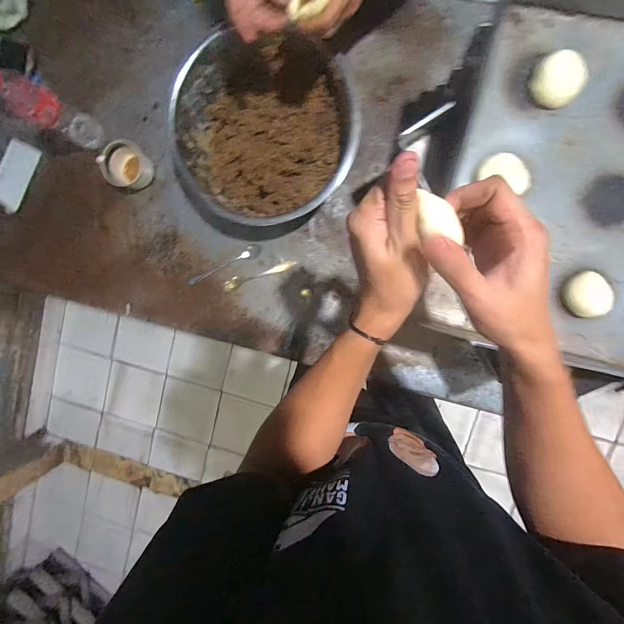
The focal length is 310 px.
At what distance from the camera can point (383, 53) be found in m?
0.65

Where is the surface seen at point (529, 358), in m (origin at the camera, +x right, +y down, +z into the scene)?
(0.177, 0.038, 0.253)

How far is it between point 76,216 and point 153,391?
39.01 inches

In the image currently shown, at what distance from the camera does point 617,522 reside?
283mm

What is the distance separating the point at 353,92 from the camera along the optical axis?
0.54 m

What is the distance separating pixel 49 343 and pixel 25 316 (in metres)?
0.21

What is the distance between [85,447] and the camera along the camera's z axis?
1.76 m

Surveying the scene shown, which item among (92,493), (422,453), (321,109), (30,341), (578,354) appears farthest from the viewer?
(92,493)

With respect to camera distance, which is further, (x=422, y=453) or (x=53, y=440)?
(x=53, y=440)

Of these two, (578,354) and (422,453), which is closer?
(422,453)

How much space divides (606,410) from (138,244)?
187.9 cm

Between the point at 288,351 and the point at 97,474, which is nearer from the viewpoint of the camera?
the point at 288,351

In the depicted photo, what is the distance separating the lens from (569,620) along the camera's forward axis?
196mm

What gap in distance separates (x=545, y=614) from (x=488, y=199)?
276mm

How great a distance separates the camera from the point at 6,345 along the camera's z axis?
144.4 centimetres

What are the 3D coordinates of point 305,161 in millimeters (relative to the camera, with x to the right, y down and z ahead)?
(-13, -310, 639)

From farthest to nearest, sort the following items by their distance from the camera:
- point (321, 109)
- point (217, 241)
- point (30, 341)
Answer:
1. point (30, 341)
2. point (217, 241)
3. point (321, 109)

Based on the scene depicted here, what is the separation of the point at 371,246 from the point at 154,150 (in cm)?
69.8

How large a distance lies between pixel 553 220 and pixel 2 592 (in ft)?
9.96

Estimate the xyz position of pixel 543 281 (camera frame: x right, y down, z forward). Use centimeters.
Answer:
(17.6, -2.3, 23.6)

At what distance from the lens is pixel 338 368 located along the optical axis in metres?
0.30

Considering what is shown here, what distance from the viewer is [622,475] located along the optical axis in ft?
4.58

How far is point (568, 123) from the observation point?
0.41 meters
